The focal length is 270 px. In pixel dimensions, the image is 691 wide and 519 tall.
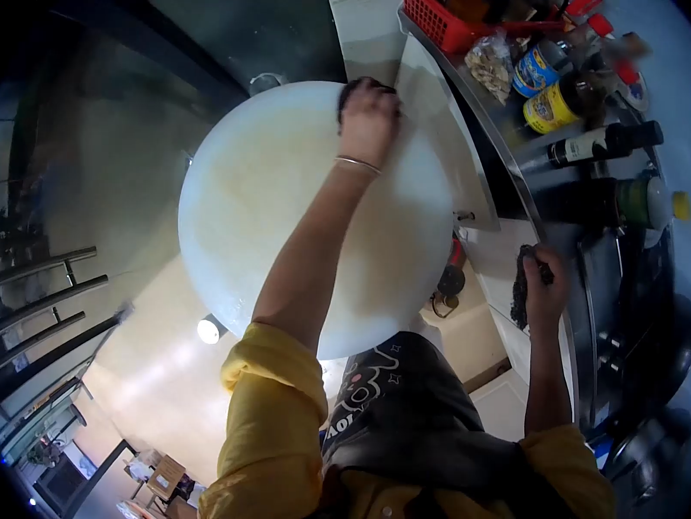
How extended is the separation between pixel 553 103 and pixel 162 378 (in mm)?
2191

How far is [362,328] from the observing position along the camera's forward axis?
387 millimetres

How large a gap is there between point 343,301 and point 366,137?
8.96 inches

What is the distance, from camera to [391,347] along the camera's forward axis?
66.8 centimetres

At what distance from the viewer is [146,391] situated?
145.0 centimetres

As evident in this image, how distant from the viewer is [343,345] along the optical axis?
39.2cm

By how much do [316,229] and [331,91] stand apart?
0.22 metres

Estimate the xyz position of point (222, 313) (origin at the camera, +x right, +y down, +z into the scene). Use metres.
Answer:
(-0.204, 0.087, 0.398)

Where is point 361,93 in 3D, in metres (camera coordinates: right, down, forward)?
(0.017, -0.210, 0.288)

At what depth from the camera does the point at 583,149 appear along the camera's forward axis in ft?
0.80

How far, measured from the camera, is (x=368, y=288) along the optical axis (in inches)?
14.85

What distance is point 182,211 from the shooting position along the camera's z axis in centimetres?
36.3

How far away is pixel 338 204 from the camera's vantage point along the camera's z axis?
27.3 centimetres

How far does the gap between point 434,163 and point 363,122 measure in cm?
13.2

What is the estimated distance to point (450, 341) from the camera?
1.19 m

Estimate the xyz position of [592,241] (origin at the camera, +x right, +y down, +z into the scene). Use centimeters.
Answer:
(46.5, -3.8, 33.8)
